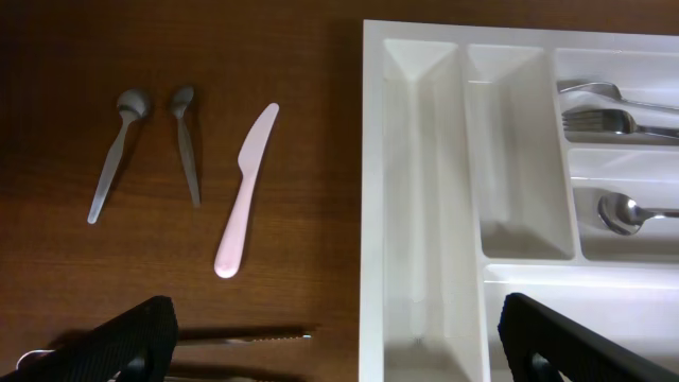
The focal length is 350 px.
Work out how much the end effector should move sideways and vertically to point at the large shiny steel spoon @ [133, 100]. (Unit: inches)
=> 8.0 inches left, 0.2 inches up.
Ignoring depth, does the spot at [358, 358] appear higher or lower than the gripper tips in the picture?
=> Lower.
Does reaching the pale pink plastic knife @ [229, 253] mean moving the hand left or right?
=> Left.
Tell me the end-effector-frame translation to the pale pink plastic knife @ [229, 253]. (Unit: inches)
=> 3.8 inches left, 4.3 inches down, 7.0 inches forward.
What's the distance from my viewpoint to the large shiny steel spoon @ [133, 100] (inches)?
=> 13.2 inches.
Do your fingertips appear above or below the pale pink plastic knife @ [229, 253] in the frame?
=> Below.
